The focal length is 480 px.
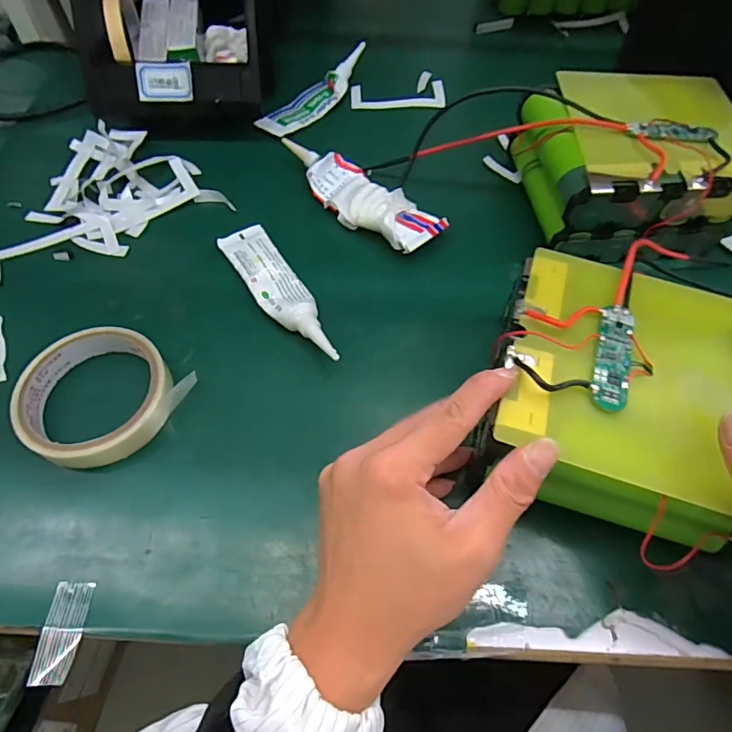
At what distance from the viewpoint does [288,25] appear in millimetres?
571

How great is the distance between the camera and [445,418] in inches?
8.78

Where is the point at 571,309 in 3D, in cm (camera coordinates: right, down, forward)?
(11.7, -3.2, 27.3)

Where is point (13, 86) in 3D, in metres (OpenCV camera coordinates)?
(-0.382, -0.303, 0.520)

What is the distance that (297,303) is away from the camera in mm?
346

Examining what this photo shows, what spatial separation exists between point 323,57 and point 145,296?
453 mm

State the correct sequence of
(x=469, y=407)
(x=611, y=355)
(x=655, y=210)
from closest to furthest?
(x=469, y=407) → (x=611, y=355) → (x=655, y=210)

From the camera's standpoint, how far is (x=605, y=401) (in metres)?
0.242

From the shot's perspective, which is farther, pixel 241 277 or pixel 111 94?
pixel 111 94

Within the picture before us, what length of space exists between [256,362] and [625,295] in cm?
23.6

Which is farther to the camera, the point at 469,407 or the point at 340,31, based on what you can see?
the point at 340,31

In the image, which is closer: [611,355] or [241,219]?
[611,355]

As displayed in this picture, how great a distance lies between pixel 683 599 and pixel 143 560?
298 millimetres

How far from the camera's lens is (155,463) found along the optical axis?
30.3 centimetres

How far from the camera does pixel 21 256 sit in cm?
38.5

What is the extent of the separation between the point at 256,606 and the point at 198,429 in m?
0.114

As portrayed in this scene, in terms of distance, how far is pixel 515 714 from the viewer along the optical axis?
37.1 centimetres

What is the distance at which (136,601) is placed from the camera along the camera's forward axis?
25.8 cm

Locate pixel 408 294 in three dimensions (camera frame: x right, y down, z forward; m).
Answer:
(0.033, -0.055, 0.372)

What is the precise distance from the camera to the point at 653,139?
35.0cm

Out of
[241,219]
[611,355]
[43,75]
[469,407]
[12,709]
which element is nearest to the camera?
[469,407]

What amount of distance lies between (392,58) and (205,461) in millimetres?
573

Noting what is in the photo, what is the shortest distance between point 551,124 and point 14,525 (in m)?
0.462
